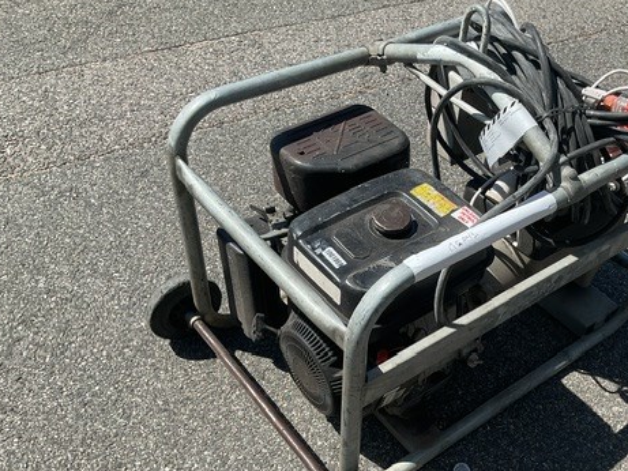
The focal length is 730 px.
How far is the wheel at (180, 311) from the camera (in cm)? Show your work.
Edge pixels: (153, 334), (212, 281)
Actual span ~ 17.4 cm
Span in the image = sqrt((212 - 153)**2 + (334 - 281)**2) = 79 px
Depth = focal length * actual span / span in the image = 730 * 17.4 / 79 = 160.8 cm
